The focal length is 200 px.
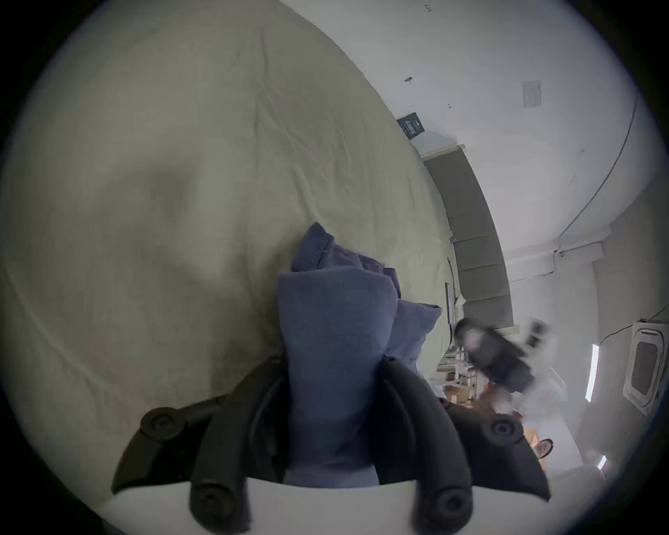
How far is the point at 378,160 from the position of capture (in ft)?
0.949

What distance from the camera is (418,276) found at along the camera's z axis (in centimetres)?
34.1

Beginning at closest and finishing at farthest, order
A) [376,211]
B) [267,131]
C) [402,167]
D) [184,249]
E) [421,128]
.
[184,249] → [267,131] → [376,211] → [402,167] → [421,128]

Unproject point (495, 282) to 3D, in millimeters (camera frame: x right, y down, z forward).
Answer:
(812, 72, 788)

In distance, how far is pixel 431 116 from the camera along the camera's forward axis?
0.849 meters

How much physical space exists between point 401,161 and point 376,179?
0.933 ft

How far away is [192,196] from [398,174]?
0.404 m

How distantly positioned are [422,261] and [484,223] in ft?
2.652

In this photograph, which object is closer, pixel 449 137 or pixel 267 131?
pixel 267 131

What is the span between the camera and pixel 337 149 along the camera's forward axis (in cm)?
18.6

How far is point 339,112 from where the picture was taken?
0.218 m

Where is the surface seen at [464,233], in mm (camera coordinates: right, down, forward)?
(698, -187, 912)

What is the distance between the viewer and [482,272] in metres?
0.835

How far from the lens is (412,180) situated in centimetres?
50.8

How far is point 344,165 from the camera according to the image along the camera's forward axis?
19.1cm

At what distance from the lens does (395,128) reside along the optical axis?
62.2 cm

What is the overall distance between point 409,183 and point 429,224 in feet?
0.557

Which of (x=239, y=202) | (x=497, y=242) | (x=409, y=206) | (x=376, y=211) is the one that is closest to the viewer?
(x=239, y=202)

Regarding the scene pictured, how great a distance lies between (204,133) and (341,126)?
0.191 meters

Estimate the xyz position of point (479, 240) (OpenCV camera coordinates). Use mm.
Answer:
(763, -148, 862)

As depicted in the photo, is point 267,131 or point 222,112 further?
point 267,131

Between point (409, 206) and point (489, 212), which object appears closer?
point (409, 206)

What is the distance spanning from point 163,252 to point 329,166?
15.4 cm
